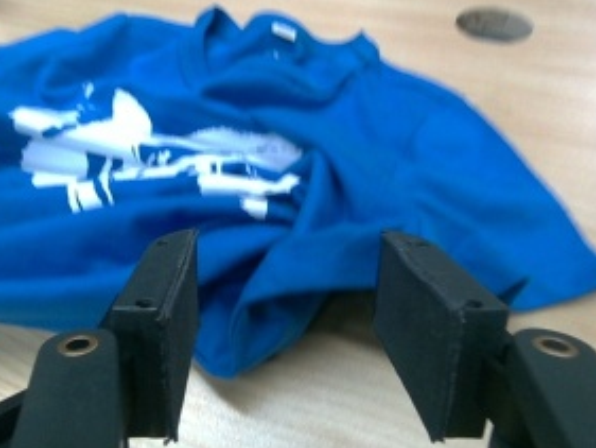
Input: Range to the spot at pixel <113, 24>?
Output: ~11.6 inches.
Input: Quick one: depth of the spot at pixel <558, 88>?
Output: ~11.1 inches.
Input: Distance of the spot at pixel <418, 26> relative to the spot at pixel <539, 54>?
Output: ~3.0 inches.
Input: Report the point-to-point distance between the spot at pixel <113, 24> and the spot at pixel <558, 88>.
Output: ~10.9 inches.
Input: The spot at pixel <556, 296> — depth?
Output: ~7.4 inches.
